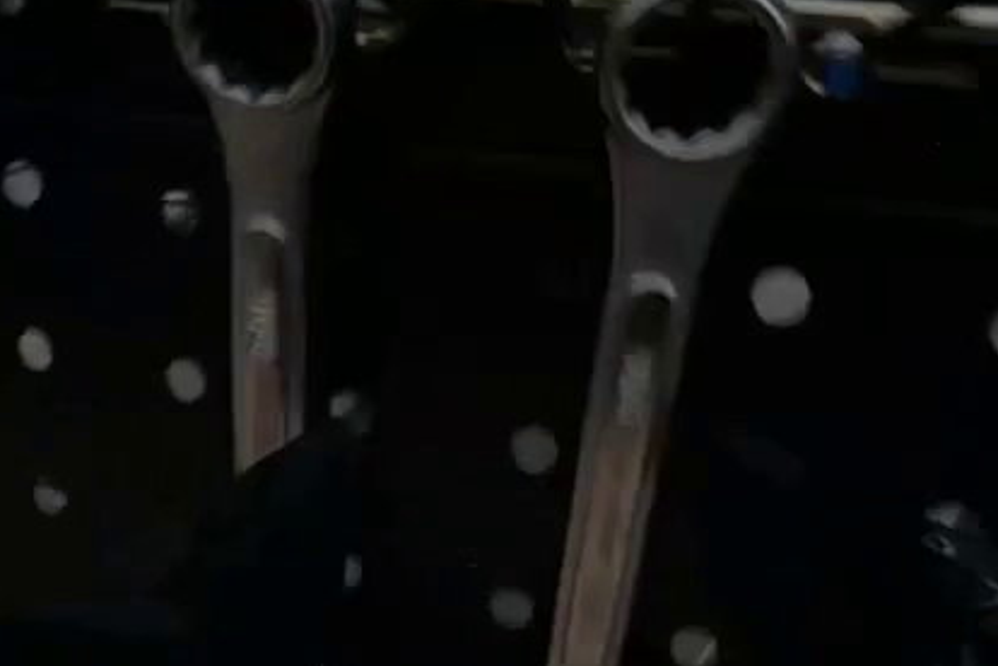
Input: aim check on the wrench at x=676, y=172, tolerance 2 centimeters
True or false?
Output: false
